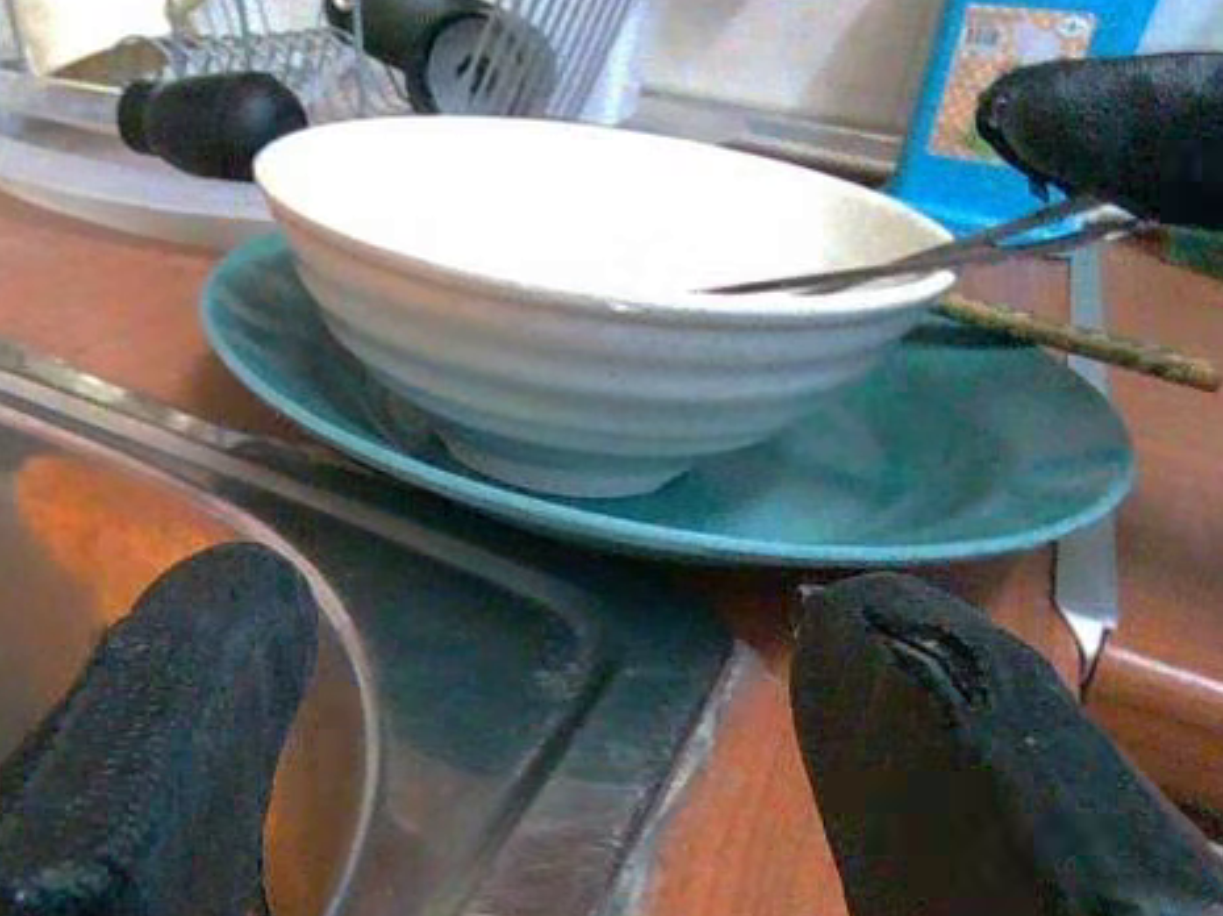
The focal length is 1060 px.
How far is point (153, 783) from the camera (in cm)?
6.4
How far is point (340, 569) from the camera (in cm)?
22.4
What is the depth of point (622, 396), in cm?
20.2
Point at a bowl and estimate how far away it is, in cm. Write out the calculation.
Pixel: (553, 393)
Edge pixels: (302, 271), (885, 354)
Apparent span = sqrt((885 - 302)**2 + (354 - 271)**2) = 589 px
Actual span ~ 12.0 cm
Depth = focal length * actual span / apparent span = 1060 * 12.0 / 589 = 21.6 cm
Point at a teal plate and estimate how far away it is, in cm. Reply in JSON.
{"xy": [974, 451], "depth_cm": 27.2}
